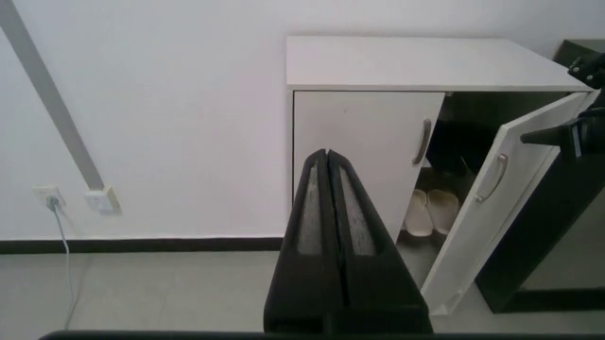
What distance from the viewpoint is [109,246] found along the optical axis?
0.995m

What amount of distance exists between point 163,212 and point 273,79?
1.729ft

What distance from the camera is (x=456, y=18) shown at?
0.620 meters

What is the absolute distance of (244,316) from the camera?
2.899 feet

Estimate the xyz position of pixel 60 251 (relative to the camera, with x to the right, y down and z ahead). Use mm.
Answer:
(-784, 251, 1005)

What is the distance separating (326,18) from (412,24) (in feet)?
0.579

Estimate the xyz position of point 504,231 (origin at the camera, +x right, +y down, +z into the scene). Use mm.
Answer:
(430, 120, 647)

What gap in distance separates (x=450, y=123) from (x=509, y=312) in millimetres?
625

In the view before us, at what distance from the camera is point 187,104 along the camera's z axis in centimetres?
70.4

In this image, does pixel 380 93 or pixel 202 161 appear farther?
pixel 202 161

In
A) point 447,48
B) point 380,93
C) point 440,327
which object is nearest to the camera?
point 380,93

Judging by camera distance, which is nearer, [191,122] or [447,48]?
[447,48]

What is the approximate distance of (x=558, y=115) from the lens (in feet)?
1.511

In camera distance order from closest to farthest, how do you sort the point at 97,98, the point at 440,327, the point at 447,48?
1. the point at 447,48
2. the point at 97,98
3. the point at 440,327

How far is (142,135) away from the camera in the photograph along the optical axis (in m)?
0.748

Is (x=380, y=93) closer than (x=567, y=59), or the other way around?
(x=380, y=93)

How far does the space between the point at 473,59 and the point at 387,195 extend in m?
0.272

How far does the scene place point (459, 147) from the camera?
0.642 meters

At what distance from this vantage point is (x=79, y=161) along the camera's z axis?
769mm

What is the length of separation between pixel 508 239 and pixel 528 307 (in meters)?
0.275

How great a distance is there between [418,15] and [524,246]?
0.600 m

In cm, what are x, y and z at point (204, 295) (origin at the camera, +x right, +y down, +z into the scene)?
(-28.6, 36.0, 92.6)

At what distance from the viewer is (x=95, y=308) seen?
894 millimetres
